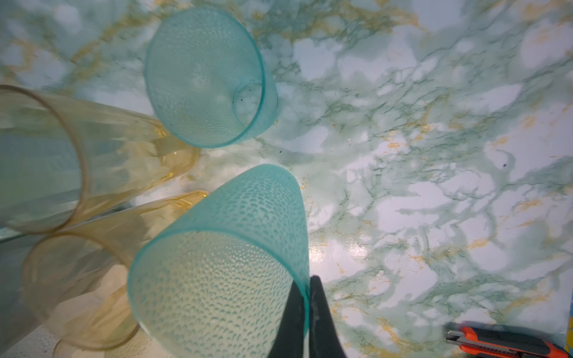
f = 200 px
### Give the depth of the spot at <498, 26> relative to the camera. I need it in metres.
Depth: 0.211 m.

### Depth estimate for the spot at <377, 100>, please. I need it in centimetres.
It's about 23.0 cm away.

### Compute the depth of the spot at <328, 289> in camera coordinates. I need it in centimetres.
Around 27.5 cm.

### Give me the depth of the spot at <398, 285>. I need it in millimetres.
Around 268 mm.

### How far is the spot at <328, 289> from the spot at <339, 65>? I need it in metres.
Looks like 0.267 m.

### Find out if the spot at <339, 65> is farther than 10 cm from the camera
yep

